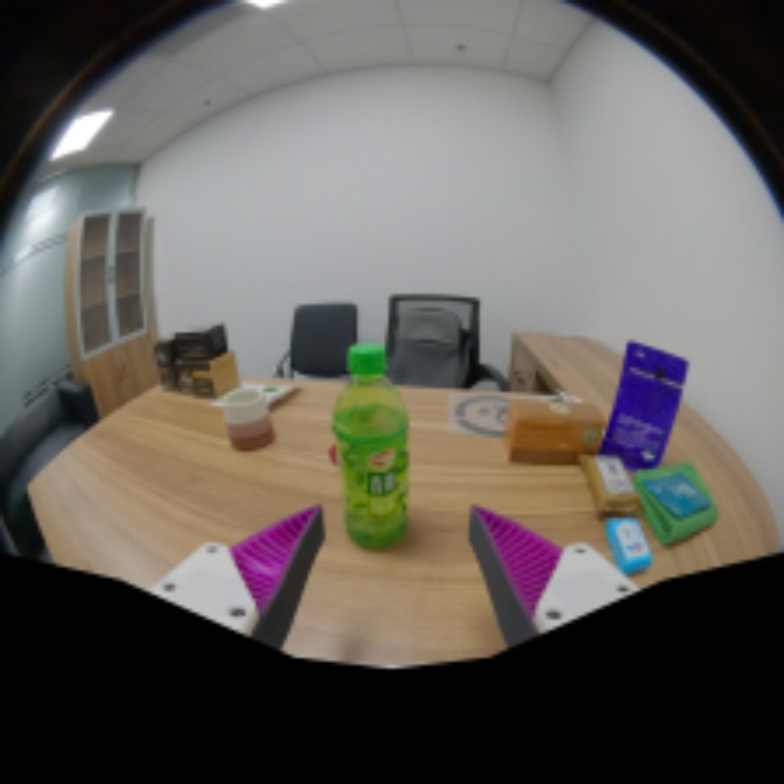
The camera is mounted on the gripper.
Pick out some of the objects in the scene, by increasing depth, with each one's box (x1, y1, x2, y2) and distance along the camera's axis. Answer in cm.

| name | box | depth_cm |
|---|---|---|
| green plastic bottle | [332, 343, 410, 550] | 23.2 |
| purple pouch | [598, 343, 690, 469] | 33.7 |
| brown tissue box | [504, 396, 606, 466] | 39.4 |
| white and brown cup | [220, 388, 276, 452] | 42.9 |
| black box | [175, 326, 228, 360] | 59.2 |
| brown tissue box | [175, 350, 242, 399] | 60.9 |
| black box | [154, 336, 175, 368] | 62.4 |
| black box | [158, 368, 178, 392] | 65.9 |
| black office chair | [385, 294, 511, 392] | 124.5 |
| black office chair | [273, 301, 357, 378] | 156.0 |

